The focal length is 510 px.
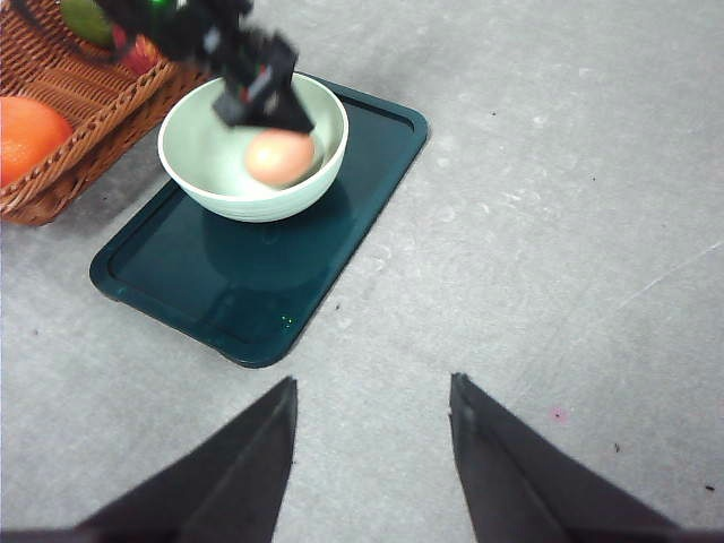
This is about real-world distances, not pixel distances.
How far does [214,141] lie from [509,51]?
0.309m

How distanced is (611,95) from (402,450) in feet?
1.247

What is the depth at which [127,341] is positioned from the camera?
1.134 feet

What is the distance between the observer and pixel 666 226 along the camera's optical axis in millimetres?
396

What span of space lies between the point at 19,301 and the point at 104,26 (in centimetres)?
26.5

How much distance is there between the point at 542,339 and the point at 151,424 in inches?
10.12

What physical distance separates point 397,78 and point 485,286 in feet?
0.785

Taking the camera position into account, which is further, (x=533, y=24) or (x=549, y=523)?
(x=533, y=24)

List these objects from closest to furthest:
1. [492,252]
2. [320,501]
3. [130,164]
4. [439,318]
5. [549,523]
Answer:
[549,523], [320,501], [439,318], [492,252], [130,164]

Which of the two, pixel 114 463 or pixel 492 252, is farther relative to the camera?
pixel 492 252

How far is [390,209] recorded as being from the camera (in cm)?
40.6

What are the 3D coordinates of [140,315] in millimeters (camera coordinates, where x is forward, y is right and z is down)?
(356, -160, 31)

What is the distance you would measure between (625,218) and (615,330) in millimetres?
101

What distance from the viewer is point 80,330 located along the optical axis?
35.0 centimetres

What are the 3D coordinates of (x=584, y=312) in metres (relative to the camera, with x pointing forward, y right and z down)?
(0.357, 0.148, 0.030)

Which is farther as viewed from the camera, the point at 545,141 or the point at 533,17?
the point at 533,17

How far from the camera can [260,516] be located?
9.5 cm

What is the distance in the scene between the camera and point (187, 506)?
0.237 ft

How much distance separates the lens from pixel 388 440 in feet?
1.020

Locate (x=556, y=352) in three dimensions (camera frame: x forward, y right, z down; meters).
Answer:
(0.341, 0.122, 0.055)

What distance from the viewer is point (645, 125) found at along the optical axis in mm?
457

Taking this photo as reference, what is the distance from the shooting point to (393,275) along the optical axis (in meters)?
0.373

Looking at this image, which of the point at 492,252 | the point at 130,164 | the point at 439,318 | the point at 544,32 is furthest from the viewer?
the point at 544,32
